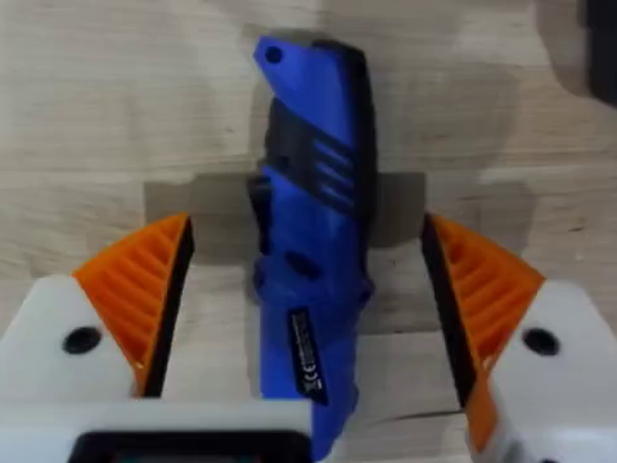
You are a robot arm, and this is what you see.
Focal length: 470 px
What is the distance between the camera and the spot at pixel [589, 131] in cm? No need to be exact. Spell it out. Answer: Twenty-three centimetres.
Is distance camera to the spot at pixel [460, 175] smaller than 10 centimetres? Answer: No.
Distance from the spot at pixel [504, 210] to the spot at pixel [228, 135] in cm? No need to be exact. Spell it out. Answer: Fifteen centimetres.
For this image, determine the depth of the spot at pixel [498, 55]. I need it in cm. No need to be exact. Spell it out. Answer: Twenty-two centimetres.
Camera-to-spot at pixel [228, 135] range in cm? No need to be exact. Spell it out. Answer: Twenty-two centimetres.
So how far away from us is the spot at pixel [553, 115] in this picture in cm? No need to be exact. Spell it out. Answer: Twenty-three centimetres.
